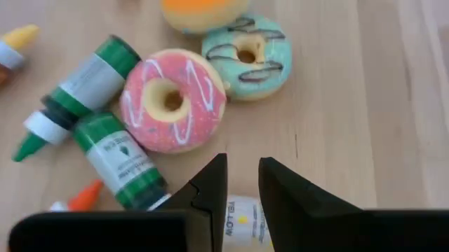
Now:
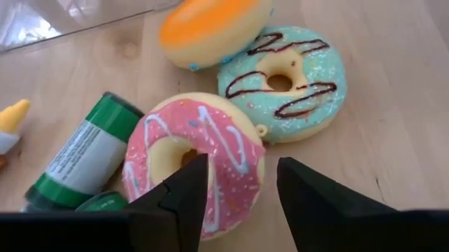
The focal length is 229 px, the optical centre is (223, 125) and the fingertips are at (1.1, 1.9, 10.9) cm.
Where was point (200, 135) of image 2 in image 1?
[184, 80]
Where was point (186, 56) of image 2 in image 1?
[182, 21]
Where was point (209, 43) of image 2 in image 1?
[202, 15]
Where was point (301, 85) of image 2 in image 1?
[260, 61]
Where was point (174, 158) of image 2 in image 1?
[163, 93]
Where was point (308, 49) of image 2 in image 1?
[270, 36]
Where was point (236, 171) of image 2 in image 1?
[204, 107]
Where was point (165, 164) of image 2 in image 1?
[156, 97]
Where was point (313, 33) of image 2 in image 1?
[277, 25]
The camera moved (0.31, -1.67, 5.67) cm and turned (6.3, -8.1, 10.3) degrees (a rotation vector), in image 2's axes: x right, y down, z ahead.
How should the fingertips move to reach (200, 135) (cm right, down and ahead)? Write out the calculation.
Match in image 1: (184, 80)
Lens distortion: small
Corrected for the turn = (184, 80) rotated by (-6.3, 8.1, -10.3) degrees = (212, 111)
Disparity in y = 111 - 135 = -24 px
Pixels from centre = 111 - 125 = -14 px
Depth = (focal length · move down - pixels from centre · move ahead) / disparity = (229 · (-1.67) - (-14) · 5.67) / (-24) = (-382.43 - (-79.38)) / (-24) = -303.05 / (-24) = 12.6 cm
Right of the camera = (x - centre x) · depth / focal length = (200 - 223) · 12.6 / 229 = -1.3 cm
Down from the camera = (y - centre y) · depth / focal length = (135 - 125) · 12.6 / 229 = 0.6 cm
From the fingertips = (right, down, depth) - fingertips = (-1.3, 0.6, 12.6) - (1.1, 1.9, 10.9) = (-2.4, -1.3, 1.7) cm
Between the fingers? no
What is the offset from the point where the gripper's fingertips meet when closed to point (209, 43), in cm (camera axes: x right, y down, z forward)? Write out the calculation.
Match in image 1: (202, 15)
Lens distortion: small
Corrected for the turn = (202, 15) rotated by (-6.3, 8.1, -10.3) degrees = (218, 48)
Disparity in x = 218 - 209 = 9 px, too small to triangulate
Estimated depth ≈ 13.6 cm
Right of the camera = (x - centre x) · depth / focal length = (209 - 223) · 13.6 / 229 = -0.8 cm
Down from the camera = (y - centre y) · depth / focal length = (43 - 125) · 13.6 / 229 = -4.9 cm
From the fingertips = (right, down, depth) - fingertips = (-0.8, -4.9, 13.6) - (1.1, 1.9, 10.9) = (-1.9, -6.8, 2.7) cm
Between the fingers? no
